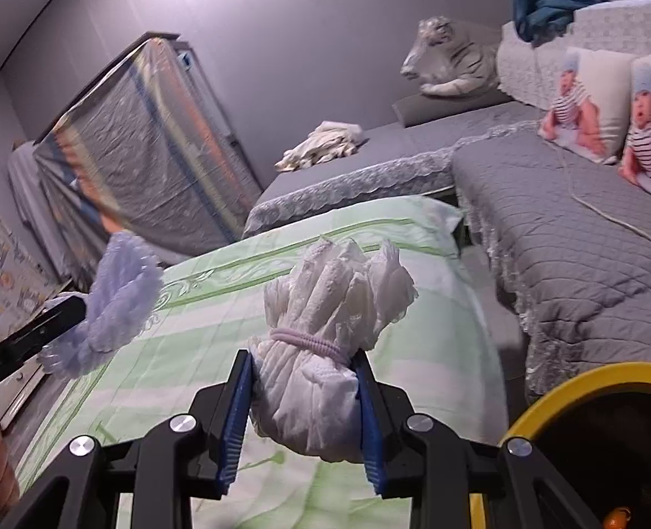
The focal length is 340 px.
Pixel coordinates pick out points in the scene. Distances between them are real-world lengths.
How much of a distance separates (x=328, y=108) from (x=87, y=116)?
168.0 centimetres

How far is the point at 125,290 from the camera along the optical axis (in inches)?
5.78

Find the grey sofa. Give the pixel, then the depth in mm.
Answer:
(592, 266), 451 mm

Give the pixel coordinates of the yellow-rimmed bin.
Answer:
[636,377]

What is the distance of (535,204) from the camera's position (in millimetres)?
670

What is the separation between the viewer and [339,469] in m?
0.235

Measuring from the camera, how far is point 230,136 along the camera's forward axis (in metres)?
2.233

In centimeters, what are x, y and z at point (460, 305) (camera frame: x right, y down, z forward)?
(17.4, 5.2, 41.3)

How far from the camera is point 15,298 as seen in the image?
201.4 centimetres

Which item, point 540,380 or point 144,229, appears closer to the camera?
point 540,380

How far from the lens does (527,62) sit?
128.1 cm

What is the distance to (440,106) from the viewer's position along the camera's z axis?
1755 millimetres

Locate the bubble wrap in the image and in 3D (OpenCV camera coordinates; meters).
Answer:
(119, 288), at (-0.102, 0.012, 0.147)

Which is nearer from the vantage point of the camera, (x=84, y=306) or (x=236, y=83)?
(x=84, y=306)

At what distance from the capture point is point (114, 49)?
196.2cm

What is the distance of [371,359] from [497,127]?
1.323 m

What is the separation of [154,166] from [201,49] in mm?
940

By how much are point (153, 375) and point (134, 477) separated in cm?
47.5

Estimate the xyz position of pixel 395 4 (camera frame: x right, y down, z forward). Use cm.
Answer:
(48.3, -166.1, 169.6)

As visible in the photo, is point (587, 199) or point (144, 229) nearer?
point (587, 199)
